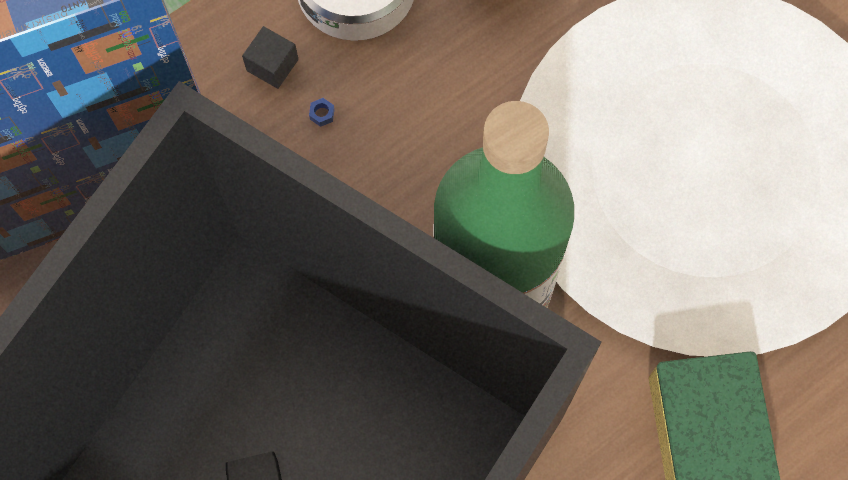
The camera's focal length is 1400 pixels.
Seen from the camera, which is farther off, the block at pixel (270,57) or the bottle at pixel (509,203)? Answer in JSON.

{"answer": "block"}

Give the depth of the surface at (710,247) relative to the camera. Measure in centimeters. Answer in JSON.

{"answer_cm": 93.6}

How far does the camera sit from the plate at pixel (702,170)? Measure in centimeters. Answer in JSON.

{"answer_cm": 95.3}

Any idea how far the bottle at pixel (509,203) is from the nut at pixel (318,105)? Measure in centimeters. Answer in JSON.

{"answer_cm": 30.6}

Distance of the plate at pixel (702,170) relative to the surface at (804,23)? Measure in centimeters. Answer in JSON.

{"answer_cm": 13.0}

dist the block at pixel (270,57) to the surface at (429,220)? Measure in centimeters. Answer in JSON.

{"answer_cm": 15.6}

